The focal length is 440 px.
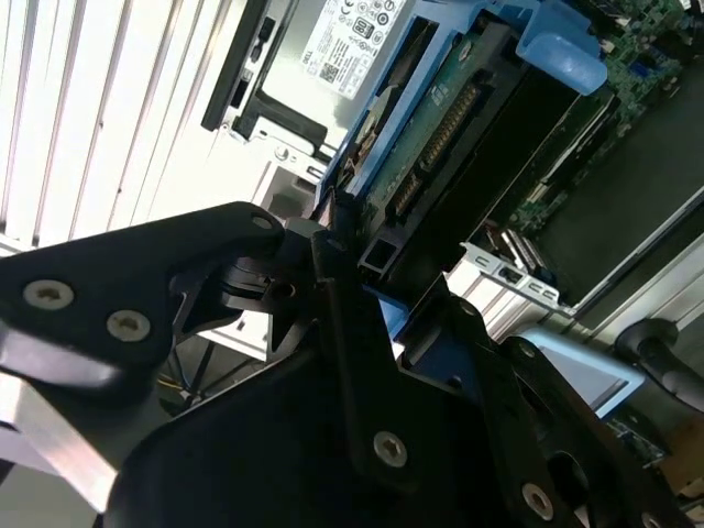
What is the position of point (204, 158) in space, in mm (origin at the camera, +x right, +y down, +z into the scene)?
(-163, -116, 488)

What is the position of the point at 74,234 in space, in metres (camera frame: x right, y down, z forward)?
(-0.348, -0.034, 0.546)

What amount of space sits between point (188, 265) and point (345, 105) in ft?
0.788

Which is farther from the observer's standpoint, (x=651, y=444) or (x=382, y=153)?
(x=651, y=444)

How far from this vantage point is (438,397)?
87 mm

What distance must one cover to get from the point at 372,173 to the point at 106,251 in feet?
0.291

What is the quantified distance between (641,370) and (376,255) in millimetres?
657

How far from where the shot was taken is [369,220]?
5.21 inches

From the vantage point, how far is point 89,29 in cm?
41.9

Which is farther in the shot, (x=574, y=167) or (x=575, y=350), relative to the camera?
(x=575, y=350)

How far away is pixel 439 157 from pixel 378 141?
0.143ft

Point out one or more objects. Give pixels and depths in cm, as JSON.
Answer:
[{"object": "disk", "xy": [440, 122], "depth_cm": 11.2}]

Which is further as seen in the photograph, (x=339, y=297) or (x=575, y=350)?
(x=575, y=350)

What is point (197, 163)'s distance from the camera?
491mm

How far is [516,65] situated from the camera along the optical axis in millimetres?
99

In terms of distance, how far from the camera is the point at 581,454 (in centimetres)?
9.3

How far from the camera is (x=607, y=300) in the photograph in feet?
1.188

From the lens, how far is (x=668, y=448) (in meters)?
1.911
